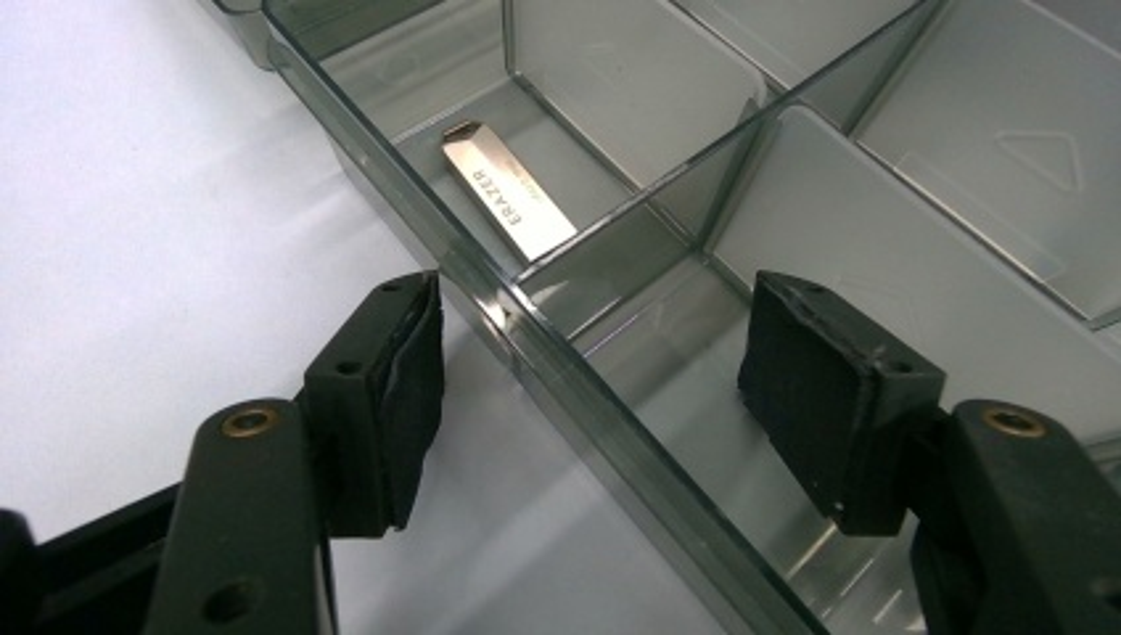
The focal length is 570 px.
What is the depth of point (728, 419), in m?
0.105
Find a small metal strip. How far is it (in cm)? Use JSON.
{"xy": [511, 191], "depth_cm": 11.8}
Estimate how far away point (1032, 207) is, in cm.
10.9
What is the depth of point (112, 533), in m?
0.054
